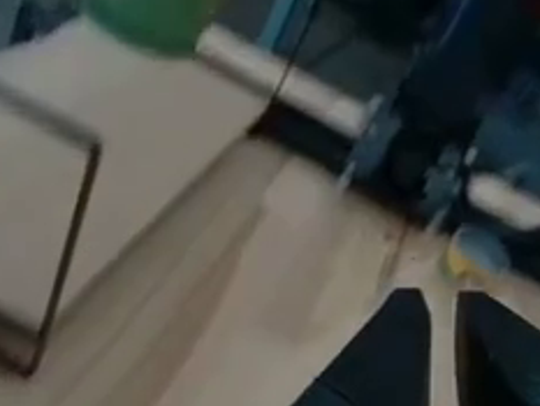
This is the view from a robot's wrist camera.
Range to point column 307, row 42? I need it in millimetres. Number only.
3179
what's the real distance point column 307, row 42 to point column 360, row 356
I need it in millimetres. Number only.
3178
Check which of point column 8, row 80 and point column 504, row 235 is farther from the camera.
point column 504, row 235
